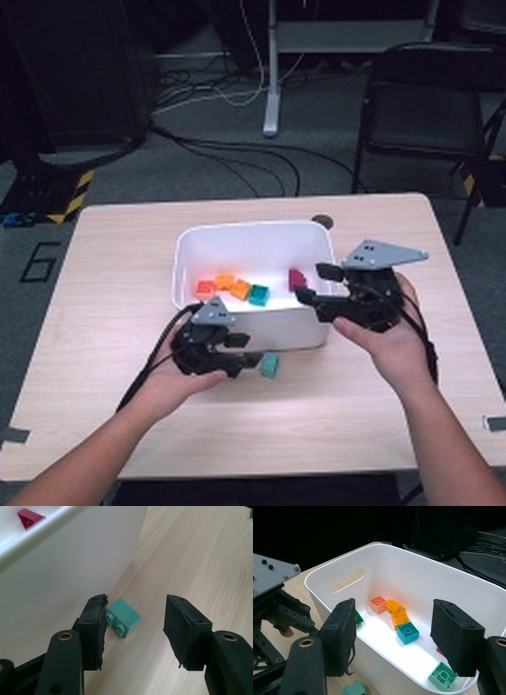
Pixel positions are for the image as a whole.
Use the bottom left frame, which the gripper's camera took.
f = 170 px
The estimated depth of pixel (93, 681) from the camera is 16.7 cm.
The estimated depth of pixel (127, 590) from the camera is 22.4 cm.
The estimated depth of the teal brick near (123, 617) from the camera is 17.1 cm.
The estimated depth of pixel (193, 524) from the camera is 31.4 cm.
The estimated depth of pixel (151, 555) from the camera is 26.2 cm.
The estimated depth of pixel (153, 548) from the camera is 27.0 cm.
